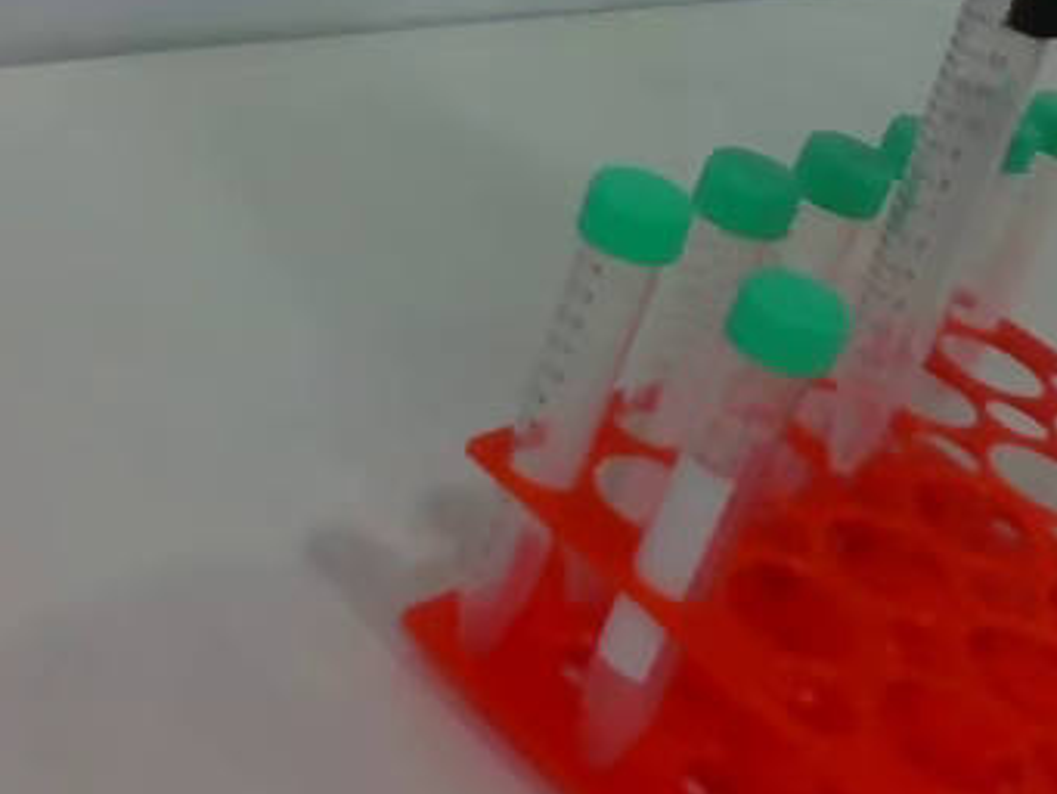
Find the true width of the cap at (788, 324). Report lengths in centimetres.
2.0cm
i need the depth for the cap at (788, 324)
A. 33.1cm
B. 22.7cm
A
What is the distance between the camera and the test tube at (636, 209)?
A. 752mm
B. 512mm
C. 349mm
C
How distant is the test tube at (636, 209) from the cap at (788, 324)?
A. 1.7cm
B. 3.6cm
B
